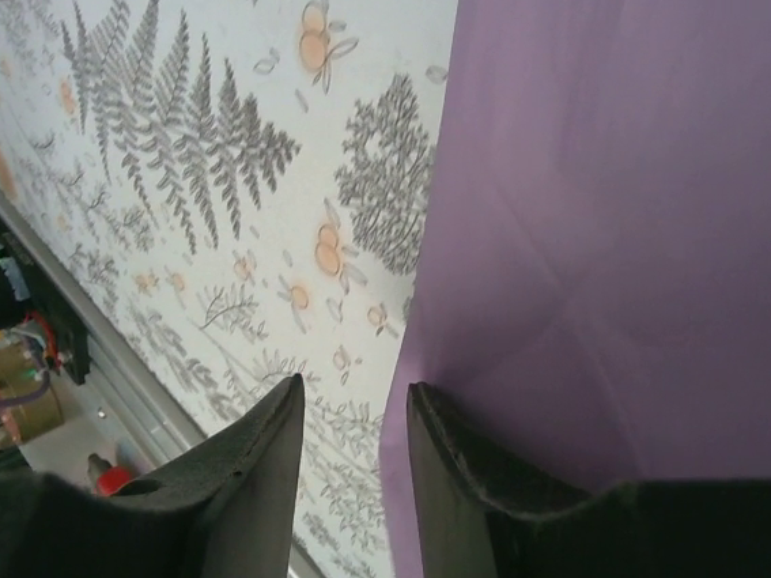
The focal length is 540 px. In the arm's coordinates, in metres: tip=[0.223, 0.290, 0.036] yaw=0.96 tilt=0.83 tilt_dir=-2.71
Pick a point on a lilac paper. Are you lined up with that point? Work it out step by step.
Lilac paper: at (604, 298)
Spot straight below the gripper: (405, 361)
Error right in the image: about 0.052 m
Error up in the image: about 0.039 m
Image right, in the arm's axes = (cos(yaw), sin(yaw)) = (cos(0.96), sin(0.96)) = (0.574, 0.819)
Image up, in the arm's axes = (-sin(yaw), cos(yaw)) = (-0.819, 0.574)
Move = error right * image right + error up * image up = 0.052 * (0.574, 0.819) + 0.039 * (-0.819, 0.574) = (-0.002, 0.065) m
Goal = tip + move = (0.223, 0.290) + (-0.002, 0.065) = (0.221, 0.355) m
Length of the move = sqrt((-0.002)^2 + 0.065^2) = 0.065 m
Lined up (within 0.02 m)? 0.065 >= 0.02, so no
